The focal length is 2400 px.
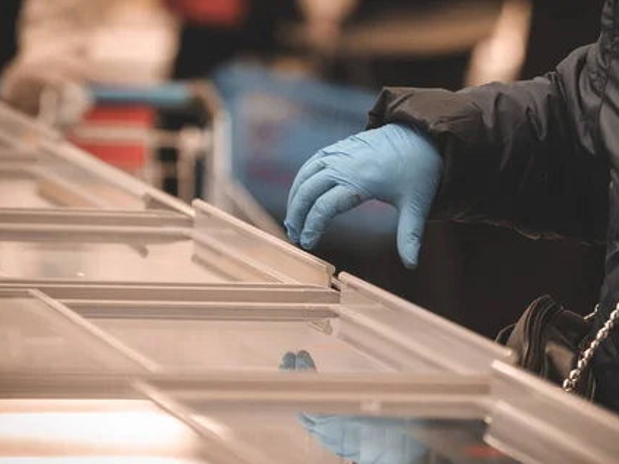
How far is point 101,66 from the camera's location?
11192 mm

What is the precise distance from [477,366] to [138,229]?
1387 mm

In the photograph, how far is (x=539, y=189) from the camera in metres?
3.41

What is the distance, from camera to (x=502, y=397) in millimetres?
2273

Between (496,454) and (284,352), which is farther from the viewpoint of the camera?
(284,352)

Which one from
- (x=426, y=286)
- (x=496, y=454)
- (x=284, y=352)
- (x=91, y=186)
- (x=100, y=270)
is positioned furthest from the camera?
(x=426, y=286)

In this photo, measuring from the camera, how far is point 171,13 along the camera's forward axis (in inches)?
496

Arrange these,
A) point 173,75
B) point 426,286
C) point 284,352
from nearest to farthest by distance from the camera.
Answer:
point 284,352, point 426,286, point 173,75

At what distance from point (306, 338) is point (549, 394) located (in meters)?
0.64

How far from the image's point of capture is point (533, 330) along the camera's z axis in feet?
9.92

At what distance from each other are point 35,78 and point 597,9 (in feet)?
8.76

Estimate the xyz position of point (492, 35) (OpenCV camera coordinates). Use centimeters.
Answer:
(89, -96, 1172)

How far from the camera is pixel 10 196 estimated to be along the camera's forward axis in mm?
4266

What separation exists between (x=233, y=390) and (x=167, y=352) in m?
0.29

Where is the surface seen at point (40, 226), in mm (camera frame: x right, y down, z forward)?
(-418, -9, 3739)

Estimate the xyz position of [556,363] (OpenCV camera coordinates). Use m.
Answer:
(0.31, 0.17, 3.04)

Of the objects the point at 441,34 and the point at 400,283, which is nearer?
the point at 400,283

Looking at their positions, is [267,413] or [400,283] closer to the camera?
[267,413]

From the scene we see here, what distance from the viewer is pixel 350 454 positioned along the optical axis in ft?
7.03

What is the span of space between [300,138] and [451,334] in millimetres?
7243

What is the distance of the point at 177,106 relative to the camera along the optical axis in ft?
24.6

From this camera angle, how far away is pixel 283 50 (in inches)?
547

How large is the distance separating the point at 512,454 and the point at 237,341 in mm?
666
